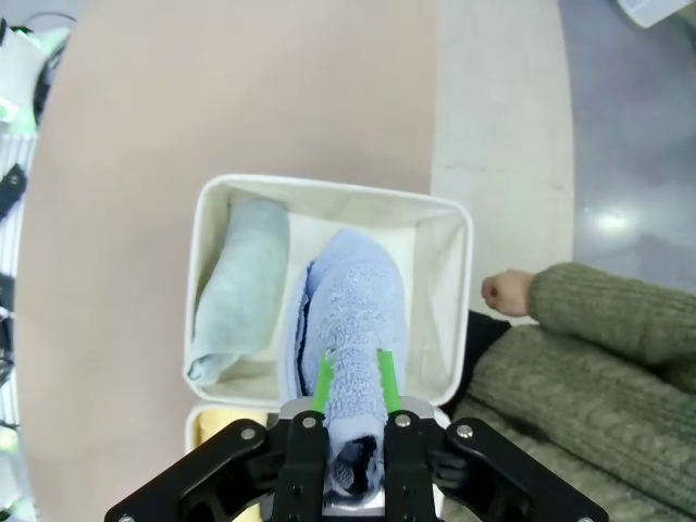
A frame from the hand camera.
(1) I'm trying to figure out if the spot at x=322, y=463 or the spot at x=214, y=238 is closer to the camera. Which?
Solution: the spot at x=322, y=463
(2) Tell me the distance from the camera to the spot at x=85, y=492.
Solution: 44.3 cm
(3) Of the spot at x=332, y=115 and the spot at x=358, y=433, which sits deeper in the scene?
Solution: the spot at x=332, y=115
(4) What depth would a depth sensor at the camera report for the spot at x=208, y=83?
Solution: 48.2 cm
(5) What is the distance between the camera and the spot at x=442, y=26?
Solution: 149.1 cm
